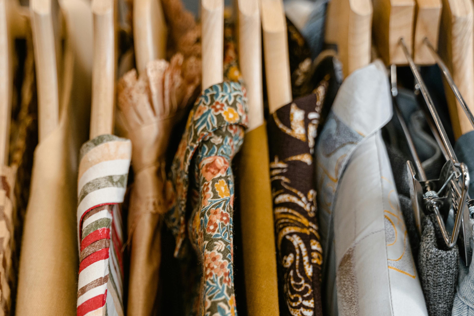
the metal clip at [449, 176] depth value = 25.2 centimeters
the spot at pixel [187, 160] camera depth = 27.1 centimeters
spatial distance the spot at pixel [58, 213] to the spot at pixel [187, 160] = 7.4 centimeters
